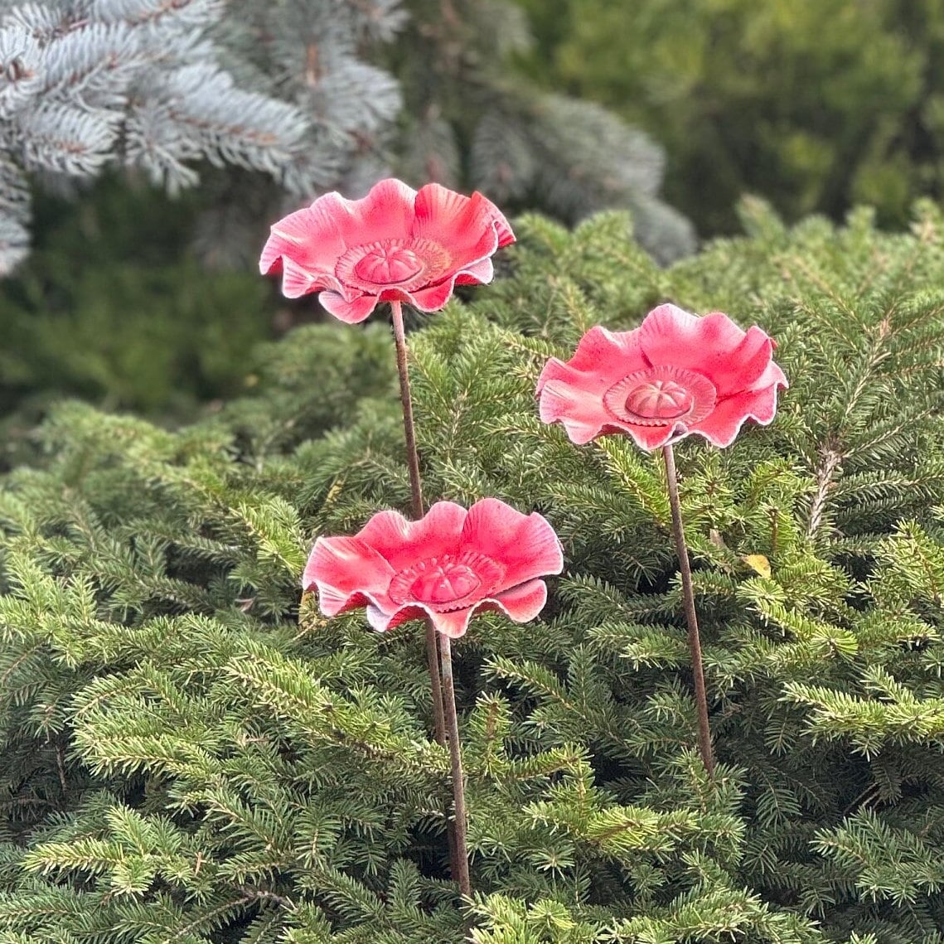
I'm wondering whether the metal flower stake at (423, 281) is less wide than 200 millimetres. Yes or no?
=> yes
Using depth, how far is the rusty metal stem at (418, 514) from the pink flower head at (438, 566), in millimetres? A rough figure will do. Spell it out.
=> sixty-two millimetres
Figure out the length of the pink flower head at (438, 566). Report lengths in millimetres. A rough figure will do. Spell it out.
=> one hundred eight millimetres
